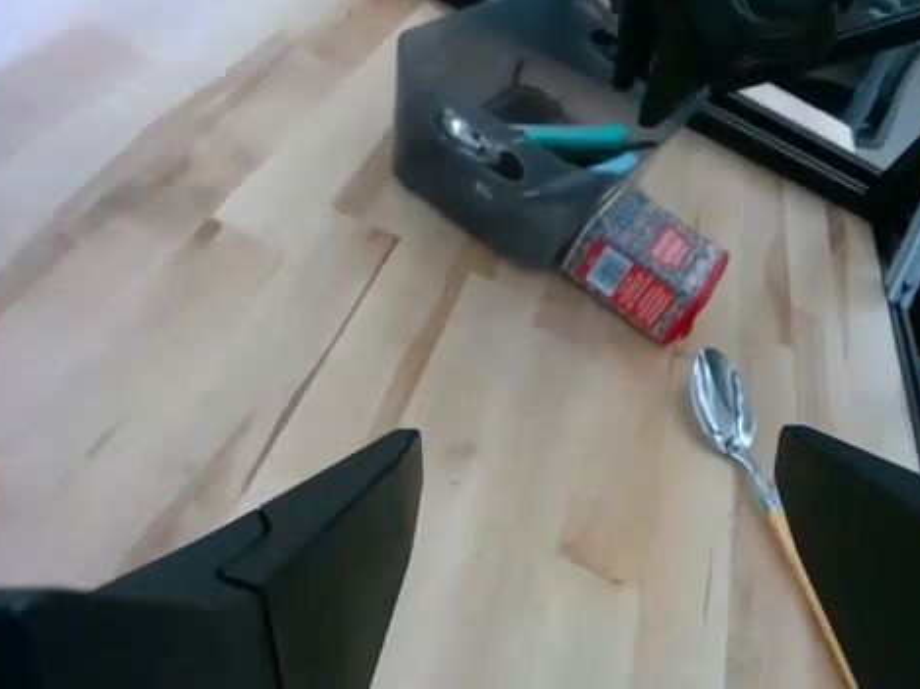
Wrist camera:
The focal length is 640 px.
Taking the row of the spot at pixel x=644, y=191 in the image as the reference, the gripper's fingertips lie below it.
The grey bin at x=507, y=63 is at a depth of 0.474 metres.
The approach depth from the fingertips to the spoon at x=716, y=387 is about 0.240 metres.
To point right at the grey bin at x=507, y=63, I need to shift 0.040 metres left and 0.089 metres up.
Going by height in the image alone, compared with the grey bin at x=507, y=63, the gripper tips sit lower.
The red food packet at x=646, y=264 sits 0.265 metres from the gripper's fingertips.
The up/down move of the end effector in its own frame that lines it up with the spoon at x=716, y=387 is 0.095 metres down.
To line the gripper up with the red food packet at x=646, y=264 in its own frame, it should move 0.047 metres right and 0.027 metres down.
